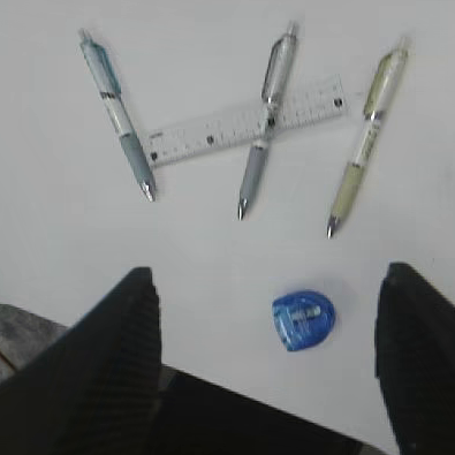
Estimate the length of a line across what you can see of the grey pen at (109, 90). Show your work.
True span ≈ 14.3 cm
Edges: (85, 31), (153, 196)
Span in pixels = √((153 - 85)² + (196 - 31)²) = 178 px
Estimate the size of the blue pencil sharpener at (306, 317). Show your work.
True span ≈ 4.0 cm
Edges: (277, 328), (333, 309)
Span in pixels = √((333 - 277)² + (328 - 309)²) = 59 px
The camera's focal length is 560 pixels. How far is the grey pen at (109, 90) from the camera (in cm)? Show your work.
Distance from the camera = focal length · true span / span in pixels = 560 · 14.3 / 178 = 45.0 cm
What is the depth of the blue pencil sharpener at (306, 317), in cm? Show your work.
Distance from the camera = focal length · true span / span in pixels = 560 · 4.0 / 59 = 38.0 cm
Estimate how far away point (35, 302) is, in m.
0.459
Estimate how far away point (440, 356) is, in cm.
8.4
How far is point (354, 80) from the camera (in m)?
0.393
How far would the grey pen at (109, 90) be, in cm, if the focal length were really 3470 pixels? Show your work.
Distance from the camera = focal length · true span / span in pixels = 3470 · 14.3 / 178 = 278.8 cm
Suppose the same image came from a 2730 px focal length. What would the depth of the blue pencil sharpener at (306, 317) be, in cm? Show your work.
Distance from the camera = focal length · true span / span in pixels = 2730 · 4.0 / 59 = 185.1 cm
